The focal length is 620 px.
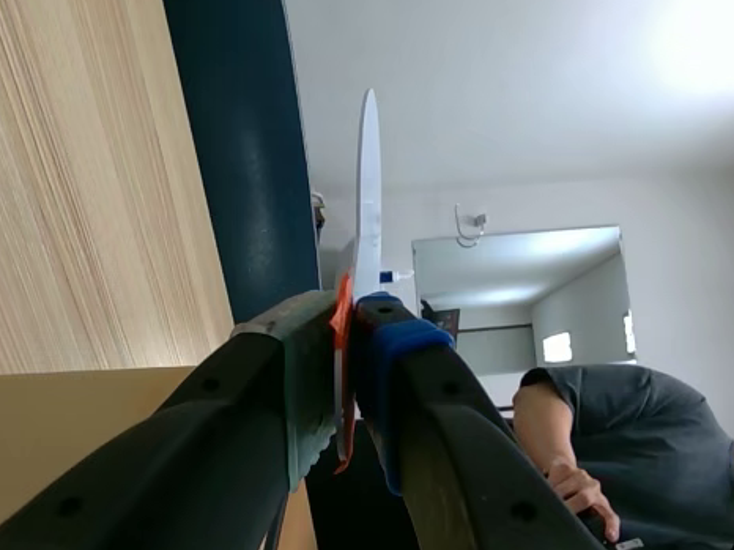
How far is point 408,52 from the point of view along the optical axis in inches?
71.85

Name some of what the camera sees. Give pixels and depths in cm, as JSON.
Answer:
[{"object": "person", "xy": [651, 454], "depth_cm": 102.0}]

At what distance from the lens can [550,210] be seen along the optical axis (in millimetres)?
2884

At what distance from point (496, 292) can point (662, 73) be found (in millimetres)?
1716

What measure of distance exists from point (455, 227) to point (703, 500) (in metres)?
2.046

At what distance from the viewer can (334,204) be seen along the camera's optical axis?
2.972 metres

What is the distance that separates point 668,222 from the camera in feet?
9.164

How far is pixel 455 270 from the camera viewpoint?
3209mm

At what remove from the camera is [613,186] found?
112.39 inches

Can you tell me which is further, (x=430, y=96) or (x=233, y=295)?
(x=430, y=96)

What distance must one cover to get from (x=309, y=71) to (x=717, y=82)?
135.4cm

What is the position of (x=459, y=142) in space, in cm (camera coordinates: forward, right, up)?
(246.9, 36.9, 52.7)

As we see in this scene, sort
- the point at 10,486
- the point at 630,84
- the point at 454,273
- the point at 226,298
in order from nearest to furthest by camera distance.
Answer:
the point at 10,486, the point at 226,298, the point at 630,84, the point at 454,273

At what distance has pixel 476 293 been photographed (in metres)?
3.489

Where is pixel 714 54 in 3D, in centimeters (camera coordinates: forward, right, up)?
(184.4, 107.0, 68.2)

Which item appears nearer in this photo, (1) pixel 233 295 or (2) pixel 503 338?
(1) pixel 233 295

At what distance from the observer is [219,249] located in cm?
59.0

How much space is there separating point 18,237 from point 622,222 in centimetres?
289.2
